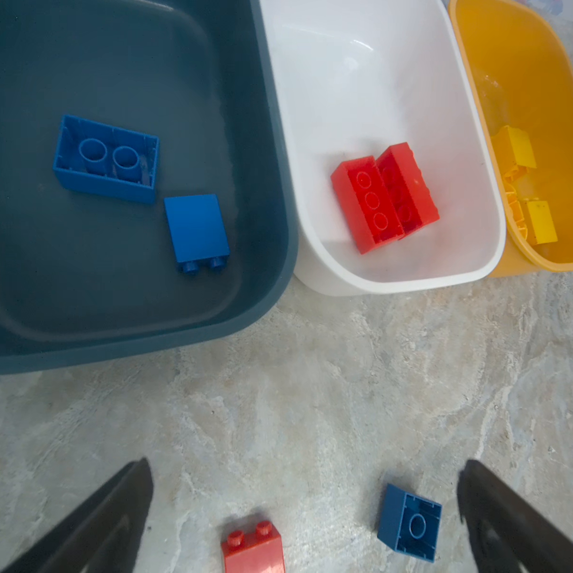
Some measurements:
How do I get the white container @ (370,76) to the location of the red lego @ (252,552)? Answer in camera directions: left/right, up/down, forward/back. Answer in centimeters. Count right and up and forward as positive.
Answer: -8.9, -31.7, -12.4
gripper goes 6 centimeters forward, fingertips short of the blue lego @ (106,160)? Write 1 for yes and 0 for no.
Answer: 1
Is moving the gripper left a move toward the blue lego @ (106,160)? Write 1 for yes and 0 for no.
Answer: 1
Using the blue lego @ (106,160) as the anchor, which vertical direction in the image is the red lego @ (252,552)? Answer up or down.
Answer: down
